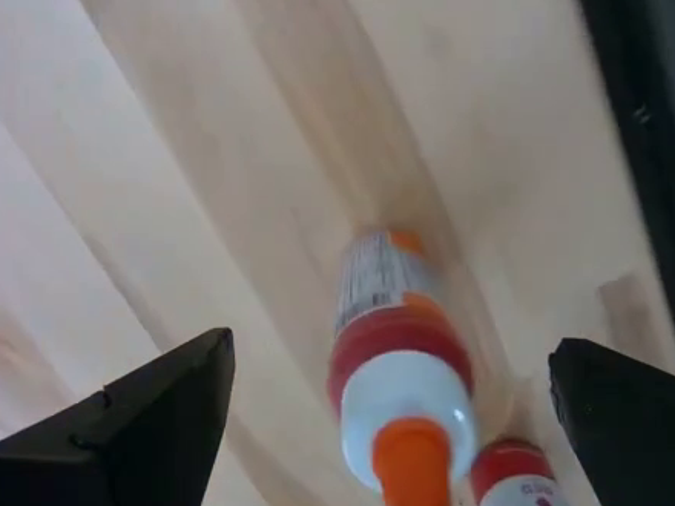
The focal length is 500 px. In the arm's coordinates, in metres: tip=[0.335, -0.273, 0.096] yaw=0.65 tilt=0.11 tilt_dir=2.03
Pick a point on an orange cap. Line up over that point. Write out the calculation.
Orange cap: at (413, 459)
Where the gripper would land: (398, 354)
Offset right in the image ≈ 0.001 m
Offset up in the image ≈ -0.012 m
Image right, in the arm's axes = (cos(yaw), sin(yaw)) = (cos(0.65), sin(0.65)) = (0.796, 0.605)
Image up, in the arm's axes = (-sin(yaw), cos(yaw)) = (-0.605, 0.796)
Move = offset right · image right + offset up · image up = 0.001 · (0.796, 0.605) + (-0.012) · (-0.605, 0.796) = (0.008, -0.009) m
Target = tip + move = (0.335, -0.273) + (0.008, -0.009) = (0.343, -0.282) m
Distance to move = √(0.008² + (-0.009)²) = 0.012 m
Lined up before moving (within 0.02 m)? 0.012 < 0.02, so yes
